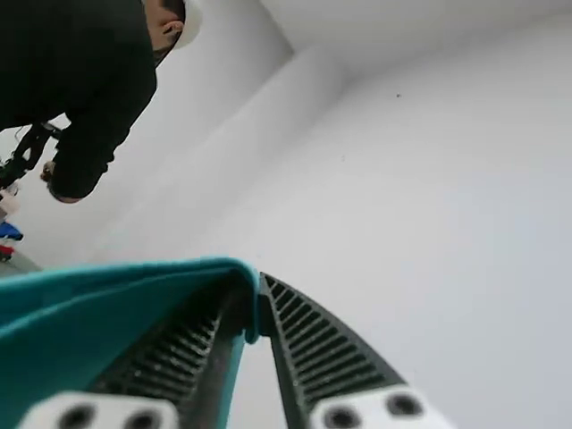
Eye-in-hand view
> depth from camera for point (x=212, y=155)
141.1 cm.
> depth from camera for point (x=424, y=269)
52.7 cm.
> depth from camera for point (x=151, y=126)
153.1 cm.
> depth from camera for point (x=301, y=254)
78.4 cm.
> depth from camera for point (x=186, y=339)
9.6 cm.
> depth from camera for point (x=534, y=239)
43.9 cm.
